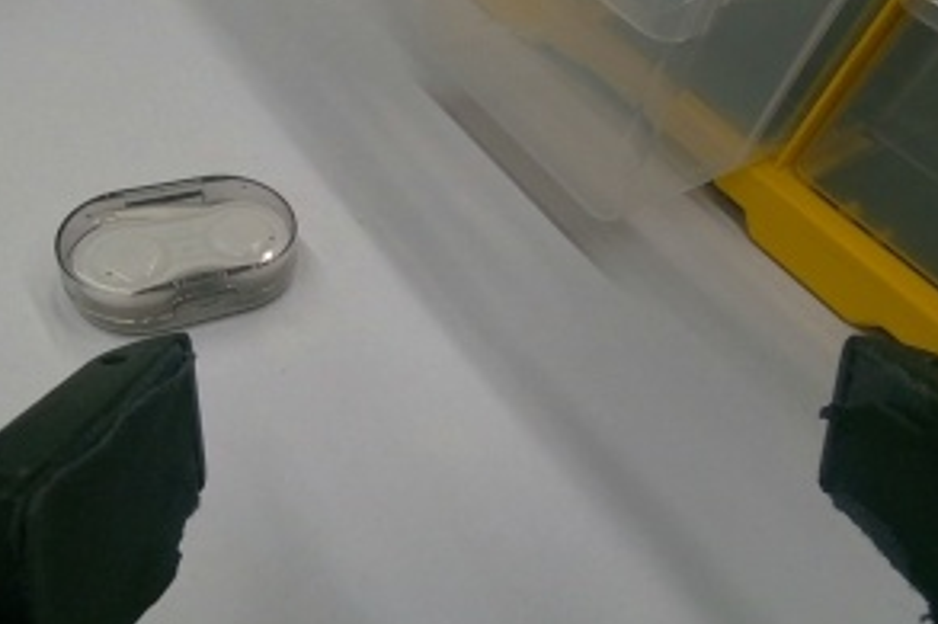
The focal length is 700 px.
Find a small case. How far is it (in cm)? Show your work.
Pixel: (177, 248)
Edge pixels: (62, 276), (295, 234)
Span in the image = sqrt((295 - 62)^2 + (276 - 234)^2) = 237 px
Real span: about 6.3 cm
Depth = focal length * real span / span in the image = 700 * 6.3 / 237 = 18.6 cm
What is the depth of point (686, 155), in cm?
22.2
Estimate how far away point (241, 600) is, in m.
0.15
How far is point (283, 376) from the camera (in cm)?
19.1
